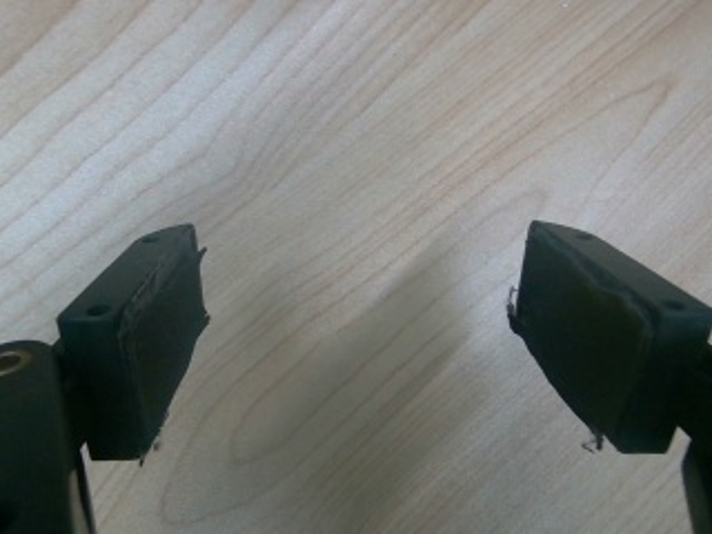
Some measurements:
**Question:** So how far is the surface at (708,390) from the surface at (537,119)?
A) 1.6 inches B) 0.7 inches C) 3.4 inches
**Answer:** C

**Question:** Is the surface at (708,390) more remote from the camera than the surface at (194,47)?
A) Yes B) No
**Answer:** B

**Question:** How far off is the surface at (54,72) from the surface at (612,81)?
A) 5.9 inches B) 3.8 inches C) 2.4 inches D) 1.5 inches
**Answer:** A

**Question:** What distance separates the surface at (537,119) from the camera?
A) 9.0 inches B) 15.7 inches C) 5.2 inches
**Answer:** C

